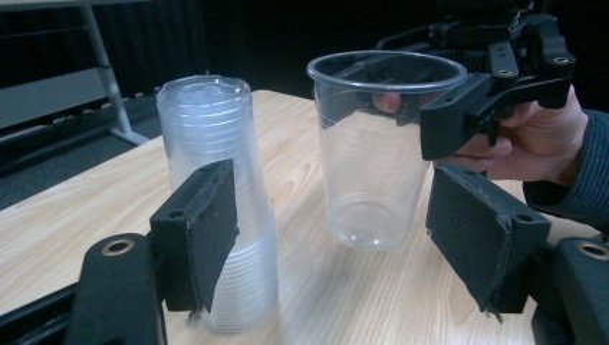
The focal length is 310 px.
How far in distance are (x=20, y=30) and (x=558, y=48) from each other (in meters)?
1.998

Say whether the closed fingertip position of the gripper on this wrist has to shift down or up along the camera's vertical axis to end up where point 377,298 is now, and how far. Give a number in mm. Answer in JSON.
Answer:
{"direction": "down", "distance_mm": 102}

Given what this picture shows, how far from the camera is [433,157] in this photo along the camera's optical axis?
0.413 ft

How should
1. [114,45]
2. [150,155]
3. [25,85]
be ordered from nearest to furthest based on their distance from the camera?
[150,155]
[25,85]
[114,45]

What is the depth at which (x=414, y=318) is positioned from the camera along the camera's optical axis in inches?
10.05

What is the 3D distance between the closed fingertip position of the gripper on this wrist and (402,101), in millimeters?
46

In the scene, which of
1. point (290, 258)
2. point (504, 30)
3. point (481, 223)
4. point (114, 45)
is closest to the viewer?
point (481, 223)

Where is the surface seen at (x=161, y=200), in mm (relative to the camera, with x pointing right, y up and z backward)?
(-172, -33, -375)

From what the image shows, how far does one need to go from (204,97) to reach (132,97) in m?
2.308

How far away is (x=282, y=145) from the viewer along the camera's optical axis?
494 mm

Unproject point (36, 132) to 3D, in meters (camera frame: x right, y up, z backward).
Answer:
(-1.471, 0.219, -1.697)

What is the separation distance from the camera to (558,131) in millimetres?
205

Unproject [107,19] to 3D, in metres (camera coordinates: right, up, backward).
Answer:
(-1.167, 0.906, -1.825)

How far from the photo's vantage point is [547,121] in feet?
0.654

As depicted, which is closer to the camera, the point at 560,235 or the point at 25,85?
the point at 560,235

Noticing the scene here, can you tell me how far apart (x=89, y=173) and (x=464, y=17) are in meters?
0.461

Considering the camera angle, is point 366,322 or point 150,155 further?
point 150,155

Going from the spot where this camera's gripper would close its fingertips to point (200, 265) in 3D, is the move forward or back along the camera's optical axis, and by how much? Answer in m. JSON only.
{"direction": "back", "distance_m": 0.039}

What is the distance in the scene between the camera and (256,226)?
20.0 centimetres

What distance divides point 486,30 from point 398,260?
0.213 metres

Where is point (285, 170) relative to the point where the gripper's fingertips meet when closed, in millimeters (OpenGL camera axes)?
(-37, 11, -323)

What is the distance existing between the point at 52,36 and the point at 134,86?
597 mm

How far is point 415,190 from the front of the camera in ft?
0.500

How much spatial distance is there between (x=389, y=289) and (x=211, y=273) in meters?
0.234

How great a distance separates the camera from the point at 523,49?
171 millimetres

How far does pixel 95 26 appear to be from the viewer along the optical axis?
4.562 feet

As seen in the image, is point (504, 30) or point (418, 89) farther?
point (504, 30)
